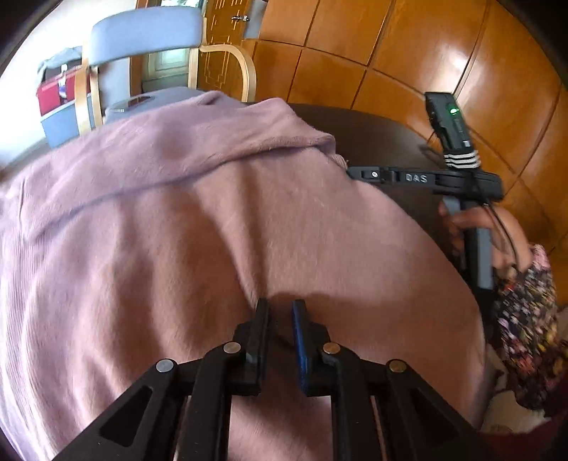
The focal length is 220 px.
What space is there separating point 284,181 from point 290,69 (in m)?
1.142

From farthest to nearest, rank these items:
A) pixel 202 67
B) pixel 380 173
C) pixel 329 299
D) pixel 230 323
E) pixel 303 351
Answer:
pixel 202 67, pixel 380 173, pixel 329 299, pixel 230 323, pixel 303 351

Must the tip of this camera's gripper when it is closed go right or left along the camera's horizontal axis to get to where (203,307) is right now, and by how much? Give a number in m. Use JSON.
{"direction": "left", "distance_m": 0.041}

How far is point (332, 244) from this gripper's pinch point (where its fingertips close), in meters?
0.061

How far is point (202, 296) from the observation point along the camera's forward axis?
11.3 cm

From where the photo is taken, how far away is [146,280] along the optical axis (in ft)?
0.363

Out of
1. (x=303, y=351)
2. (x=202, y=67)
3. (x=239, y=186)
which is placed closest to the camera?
(x=303, y=351)

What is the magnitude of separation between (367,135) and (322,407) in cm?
47.1

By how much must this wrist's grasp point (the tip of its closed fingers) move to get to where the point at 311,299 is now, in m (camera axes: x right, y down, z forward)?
(0.020, -0.003, 0.001)

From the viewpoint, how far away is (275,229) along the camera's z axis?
157 mm

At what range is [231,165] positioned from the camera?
0.183m

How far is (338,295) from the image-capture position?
0.445 feet

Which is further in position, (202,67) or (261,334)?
(202,67)

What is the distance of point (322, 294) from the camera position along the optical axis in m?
0.134

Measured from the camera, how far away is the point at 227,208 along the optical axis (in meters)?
0.157

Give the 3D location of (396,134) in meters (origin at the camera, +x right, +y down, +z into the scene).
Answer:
(0.321, -0.311, 0.480)

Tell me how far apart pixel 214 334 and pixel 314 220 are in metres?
0.112

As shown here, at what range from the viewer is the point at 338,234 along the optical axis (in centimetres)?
16.6

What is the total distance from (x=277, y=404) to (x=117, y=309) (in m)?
0.101

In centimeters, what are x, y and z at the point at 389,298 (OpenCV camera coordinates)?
(7.8, 3.6, 13.8)

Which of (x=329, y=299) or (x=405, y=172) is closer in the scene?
(x=329, y=299)

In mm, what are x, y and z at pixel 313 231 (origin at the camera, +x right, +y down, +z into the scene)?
(26, -12, 164)

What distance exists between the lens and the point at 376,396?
6.1cm

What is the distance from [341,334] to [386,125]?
0.639 metres

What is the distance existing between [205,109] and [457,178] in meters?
0.298

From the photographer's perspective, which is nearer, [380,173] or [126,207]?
[126,207]

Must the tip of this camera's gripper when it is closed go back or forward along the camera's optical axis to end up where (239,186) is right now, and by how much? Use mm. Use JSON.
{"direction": "forward", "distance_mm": 39}
